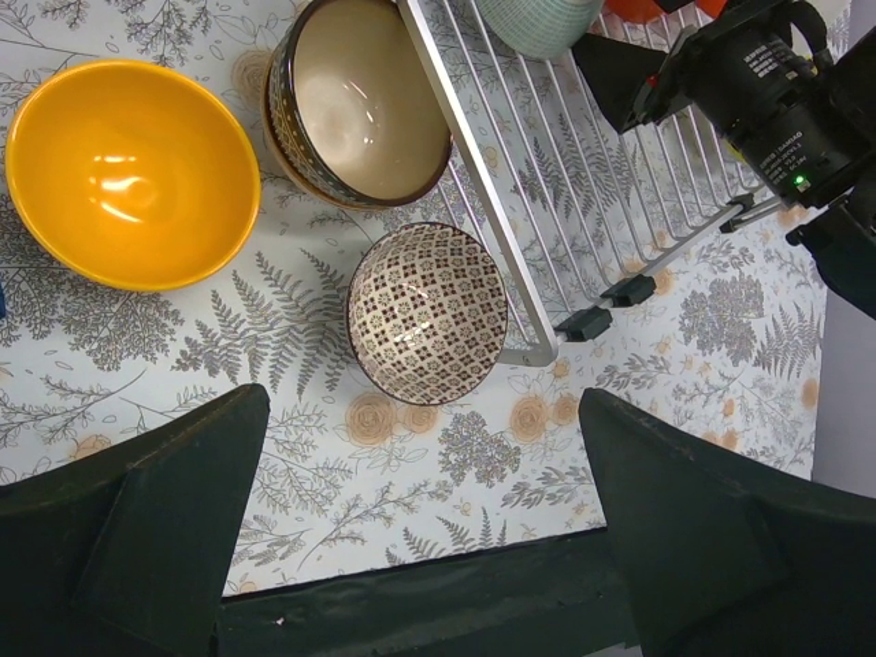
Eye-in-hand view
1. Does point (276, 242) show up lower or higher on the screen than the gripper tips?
Higher.
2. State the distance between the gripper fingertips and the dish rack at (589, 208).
38.6 cm.
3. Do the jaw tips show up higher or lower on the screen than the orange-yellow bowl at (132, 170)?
Lower.
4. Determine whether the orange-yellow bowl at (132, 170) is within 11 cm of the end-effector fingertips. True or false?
False.
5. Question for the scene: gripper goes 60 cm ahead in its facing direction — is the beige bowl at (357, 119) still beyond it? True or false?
False.
